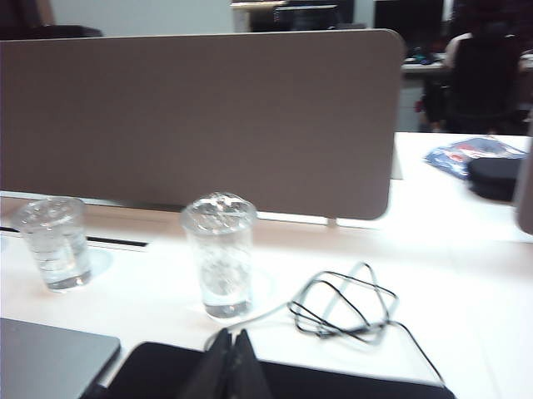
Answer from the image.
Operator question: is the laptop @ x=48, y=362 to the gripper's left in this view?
Yes
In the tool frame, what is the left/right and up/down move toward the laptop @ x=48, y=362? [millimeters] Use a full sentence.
To center the laptop @ x=48, y=362 on the tool axis, the gripper moves 244 mm to the left and 297 mm down.
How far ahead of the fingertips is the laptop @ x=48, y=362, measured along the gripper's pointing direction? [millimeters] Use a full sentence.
The laptop @ x=48, y=362 lies ahead of the gripper tips, along the gripper axis, by 199 mm.
